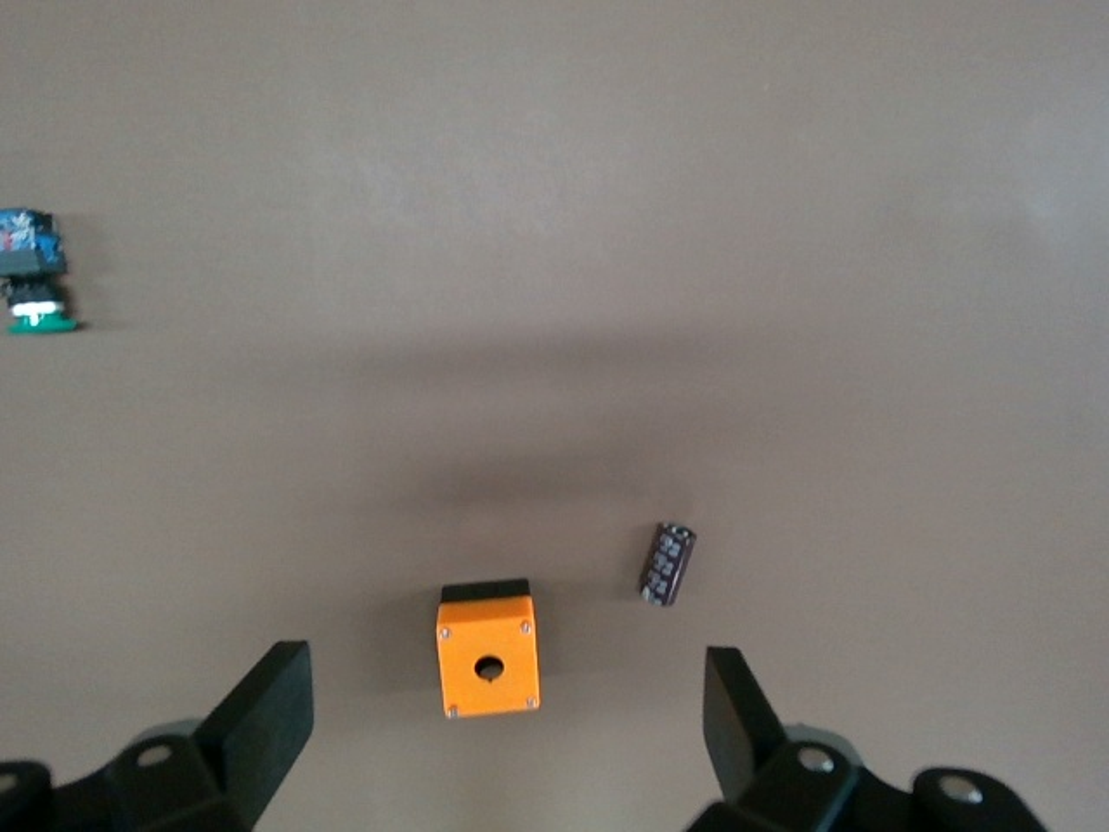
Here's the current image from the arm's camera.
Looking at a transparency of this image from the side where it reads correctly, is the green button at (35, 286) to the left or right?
left

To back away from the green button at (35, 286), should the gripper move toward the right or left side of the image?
right

